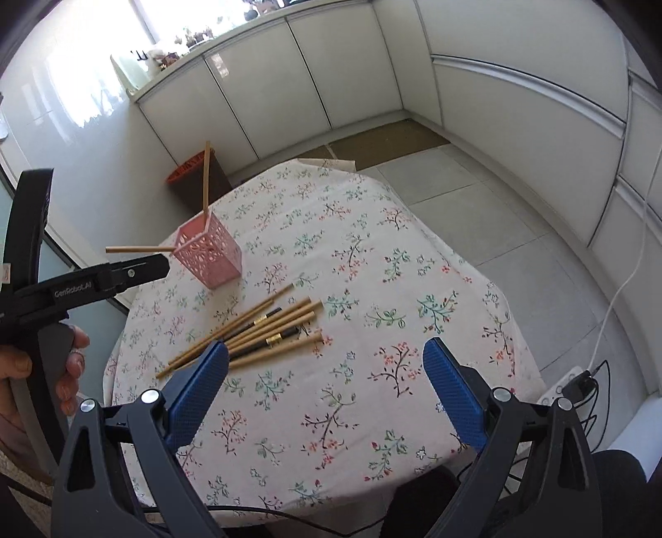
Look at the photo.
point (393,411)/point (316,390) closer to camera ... Point (393,411)
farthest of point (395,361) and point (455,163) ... Point (455,163)
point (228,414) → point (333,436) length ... 13.4 cm
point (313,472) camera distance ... 19.2 cm
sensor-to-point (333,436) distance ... 21.2 cm
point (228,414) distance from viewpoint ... 25.9 cm
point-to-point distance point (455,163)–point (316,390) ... 93.5 cm
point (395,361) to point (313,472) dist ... 14.1 cm
